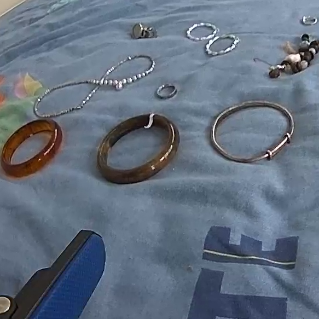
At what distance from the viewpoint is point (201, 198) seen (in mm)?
238

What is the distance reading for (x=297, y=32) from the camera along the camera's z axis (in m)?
0.37

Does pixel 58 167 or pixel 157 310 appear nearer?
pixel 157 310

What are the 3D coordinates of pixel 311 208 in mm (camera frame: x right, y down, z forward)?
(100, 34, 207)

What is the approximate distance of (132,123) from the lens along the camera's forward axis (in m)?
0.32

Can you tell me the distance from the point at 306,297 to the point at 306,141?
0.12m

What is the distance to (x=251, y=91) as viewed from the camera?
302 millimetres

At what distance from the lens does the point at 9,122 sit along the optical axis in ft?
1.28

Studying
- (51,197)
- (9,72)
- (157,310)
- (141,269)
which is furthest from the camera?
(9,72)

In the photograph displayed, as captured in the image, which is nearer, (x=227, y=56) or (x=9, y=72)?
(x=227, y=56)

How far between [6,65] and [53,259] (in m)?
0.40

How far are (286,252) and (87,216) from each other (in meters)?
0.15

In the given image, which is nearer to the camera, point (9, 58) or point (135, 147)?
point (135, 147)

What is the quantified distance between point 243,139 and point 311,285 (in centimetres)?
13.1

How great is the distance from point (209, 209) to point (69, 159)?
15.1 cm

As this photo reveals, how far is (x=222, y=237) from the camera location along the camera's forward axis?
0.700 feet

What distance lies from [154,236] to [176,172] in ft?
0.19

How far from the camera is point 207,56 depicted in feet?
1.22

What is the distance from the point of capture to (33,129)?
0.36 meters

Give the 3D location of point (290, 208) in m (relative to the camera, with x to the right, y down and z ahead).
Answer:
(0.087, 0.034, 0.213)

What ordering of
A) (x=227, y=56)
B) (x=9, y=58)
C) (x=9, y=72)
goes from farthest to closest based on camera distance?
(x=9, y=58) > (x=9, y=72) > (x=227, y=56)

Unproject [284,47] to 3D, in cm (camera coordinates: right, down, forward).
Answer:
(13.7, -12.7, 34.6)

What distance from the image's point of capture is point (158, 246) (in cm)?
22.3
